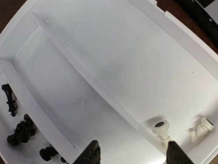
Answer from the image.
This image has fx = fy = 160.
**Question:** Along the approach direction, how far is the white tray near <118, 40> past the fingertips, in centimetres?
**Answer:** Around 12.4 centimetres to go.

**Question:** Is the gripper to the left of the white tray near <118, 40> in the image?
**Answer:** Nope

